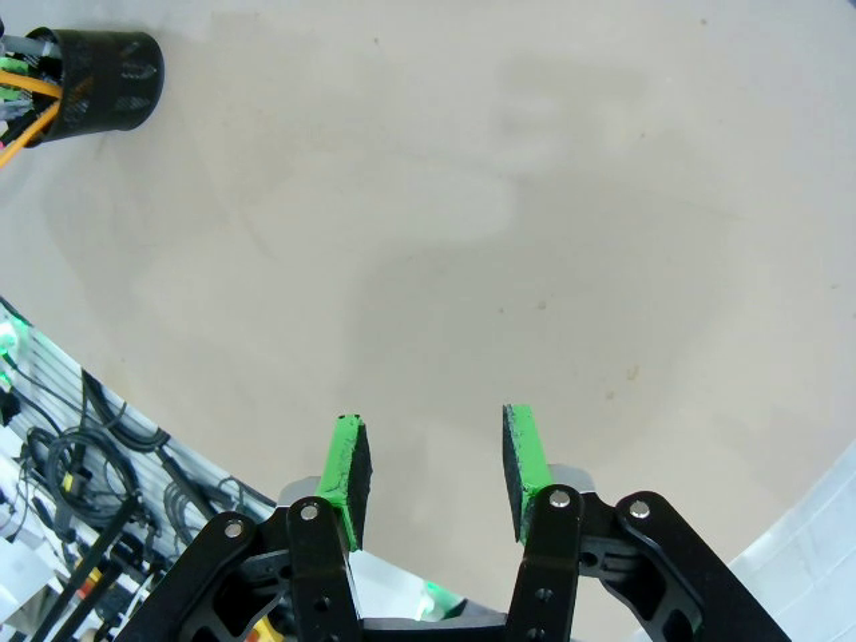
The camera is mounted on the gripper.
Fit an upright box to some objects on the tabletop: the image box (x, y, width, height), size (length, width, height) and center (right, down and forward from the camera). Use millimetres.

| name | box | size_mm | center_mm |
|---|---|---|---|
| black mesh pen holder | [28, 28, 137, 118] | [93, 75, 93] | [-236, -174, 249] |

